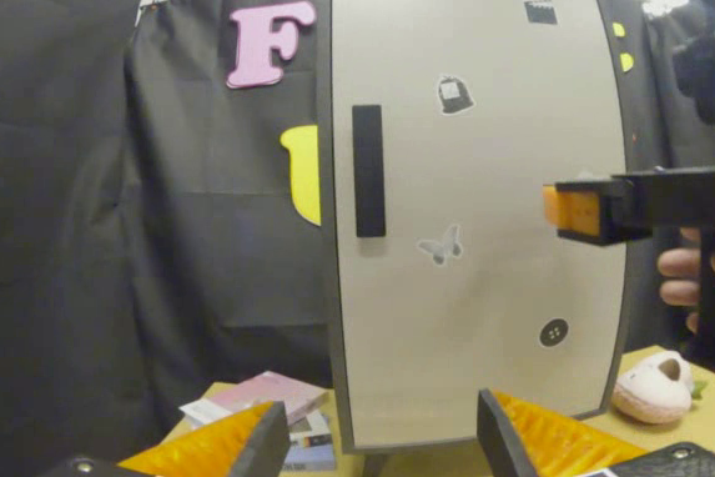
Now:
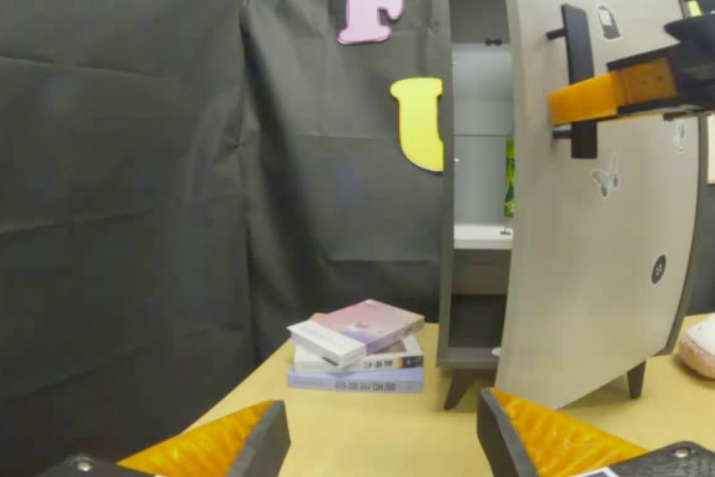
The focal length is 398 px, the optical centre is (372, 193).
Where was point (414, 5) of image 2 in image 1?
[309, 44]
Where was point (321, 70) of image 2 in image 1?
[207, 118]
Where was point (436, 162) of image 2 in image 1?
[318, 218]
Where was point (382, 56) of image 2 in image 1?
[273, 102]
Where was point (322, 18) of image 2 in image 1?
[211, 58]
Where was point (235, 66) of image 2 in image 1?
[116, 113]
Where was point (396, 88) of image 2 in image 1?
[286, 136]
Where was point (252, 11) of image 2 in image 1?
[138, 51]
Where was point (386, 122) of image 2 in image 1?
[275, 176]
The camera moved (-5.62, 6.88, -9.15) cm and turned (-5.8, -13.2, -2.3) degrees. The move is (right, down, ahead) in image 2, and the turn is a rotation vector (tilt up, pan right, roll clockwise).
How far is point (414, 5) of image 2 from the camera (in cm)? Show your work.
Match in image 1: (309, 44)
Lens distortion: too large to triangulate
Estimated depth ≈ 121.1 cm
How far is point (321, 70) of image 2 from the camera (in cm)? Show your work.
Match in image 1: (207, 118)
Lens distortion: too large to triangulate
Estimated depth ≈ 122.0 cm
